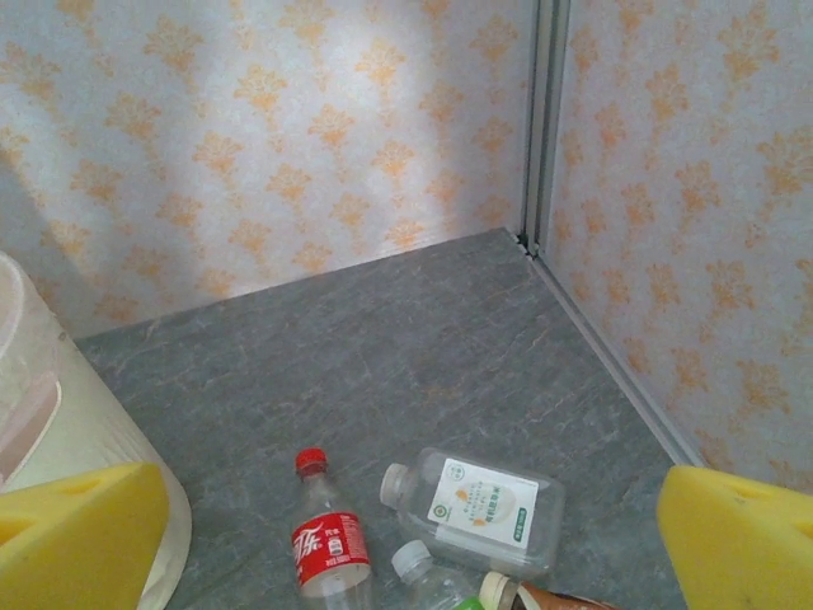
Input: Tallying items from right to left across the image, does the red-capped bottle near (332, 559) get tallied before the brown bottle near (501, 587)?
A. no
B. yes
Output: A
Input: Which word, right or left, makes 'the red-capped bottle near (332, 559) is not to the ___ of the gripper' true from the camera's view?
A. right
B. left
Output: A
